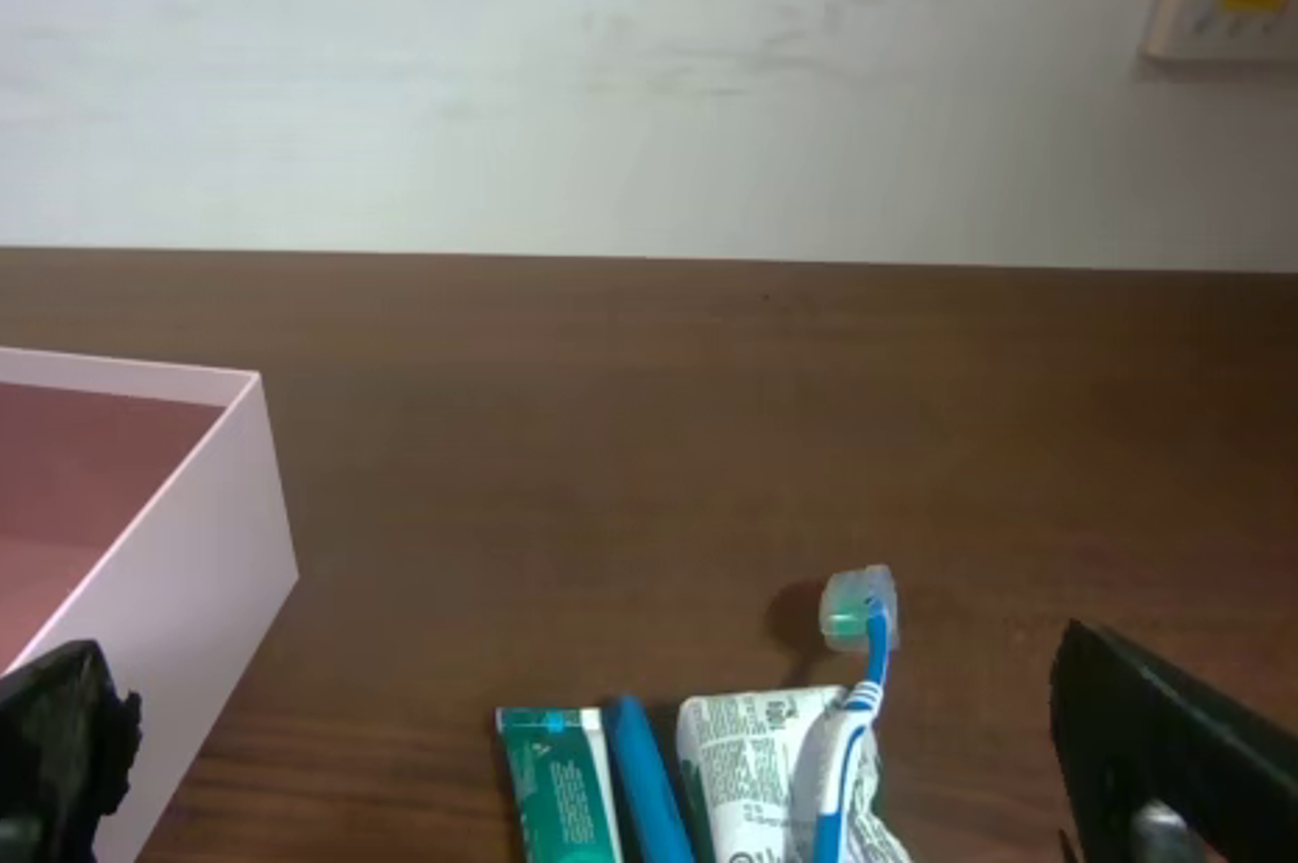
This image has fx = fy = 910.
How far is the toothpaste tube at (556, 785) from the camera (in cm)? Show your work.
True size ≈ 2.6 cm
Opposite edges: (517, 791), (608, 778)
Size in the image = √((608 − 517)² + (791 − 778)²) = 92 px
Distance from the camera = focal length × true size / size in the image = 910 × 2.6 / 92 = 25.7 cm
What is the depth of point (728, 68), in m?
0.564
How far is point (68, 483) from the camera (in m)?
0.346
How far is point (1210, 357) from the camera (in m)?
0.508
